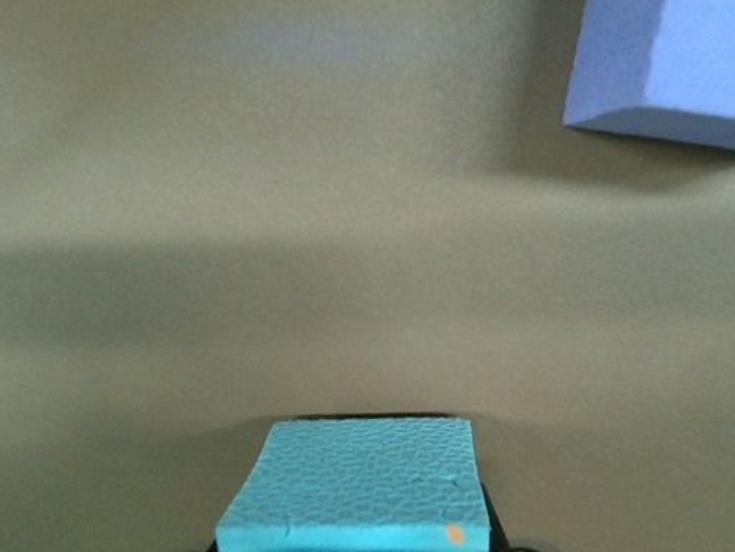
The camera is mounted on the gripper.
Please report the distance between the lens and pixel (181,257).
Roughly 17.2 centimetres.

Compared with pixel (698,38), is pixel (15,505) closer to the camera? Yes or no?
no

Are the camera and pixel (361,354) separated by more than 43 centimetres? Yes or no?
no

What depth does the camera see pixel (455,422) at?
Estimated at 16.4 centimetres.

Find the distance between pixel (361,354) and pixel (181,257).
approx 6.2 centimetres

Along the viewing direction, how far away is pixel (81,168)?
Estimated at 17.0 centimetres.

